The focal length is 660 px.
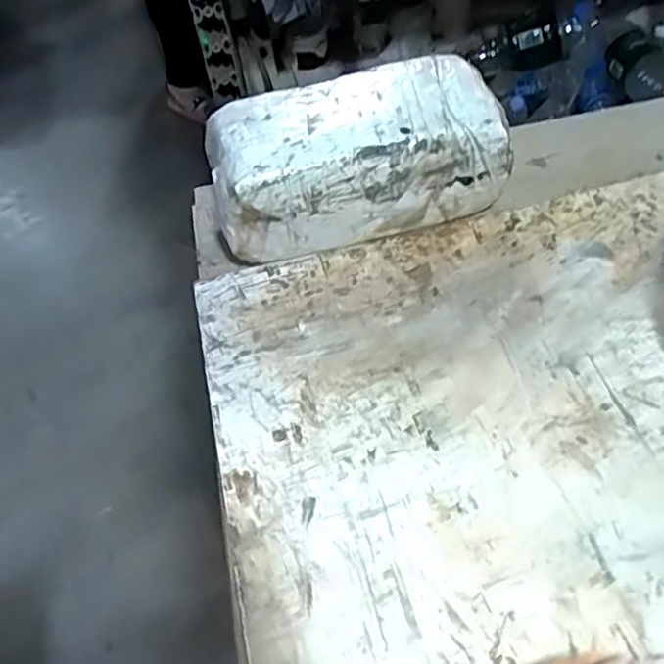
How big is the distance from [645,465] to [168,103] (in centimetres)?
233.5

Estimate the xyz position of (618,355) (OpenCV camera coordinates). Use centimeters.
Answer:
(21.2, 1.7, 48.8)

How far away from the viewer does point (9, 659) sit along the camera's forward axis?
1.357m

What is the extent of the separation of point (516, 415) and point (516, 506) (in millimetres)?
69

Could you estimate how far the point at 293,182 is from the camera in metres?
0.509

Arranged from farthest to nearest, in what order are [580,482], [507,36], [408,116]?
1. [507,36]
2. [408,116]
3. [580,482]

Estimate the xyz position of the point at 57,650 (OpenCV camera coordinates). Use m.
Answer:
(-0.569, 0.660, 1.364)

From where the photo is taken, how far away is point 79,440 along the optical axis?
1.668m

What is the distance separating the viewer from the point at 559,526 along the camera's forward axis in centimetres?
41.2

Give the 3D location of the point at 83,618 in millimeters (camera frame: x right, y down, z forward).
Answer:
(-524, 605, 1390)

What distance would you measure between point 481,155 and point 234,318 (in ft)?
0.791

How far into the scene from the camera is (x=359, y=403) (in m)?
0.481

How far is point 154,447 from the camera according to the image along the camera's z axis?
159.5 centimetres

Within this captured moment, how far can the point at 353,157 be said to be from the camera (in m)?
0.510

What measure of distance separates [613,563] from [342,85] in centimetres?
40.8

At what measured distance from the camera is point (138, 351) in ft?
5.696

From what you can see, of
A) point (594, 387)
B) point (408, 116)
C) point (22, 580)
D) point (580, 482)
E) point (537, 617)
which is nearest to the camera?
point (537, 617)

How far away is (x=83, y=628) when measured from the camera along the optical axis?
1382 mm

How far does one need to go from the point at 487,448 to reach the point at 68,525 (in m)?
1.281

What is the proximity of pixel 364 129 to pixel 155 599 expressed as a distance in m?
1.204

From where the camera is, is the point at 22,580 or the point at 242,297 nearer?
the point at 242,297

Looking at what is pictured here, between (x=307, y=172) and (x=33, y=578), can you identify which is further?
(x=33, y=578)

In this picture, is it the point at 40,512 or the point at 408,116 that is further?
the point at 40,512
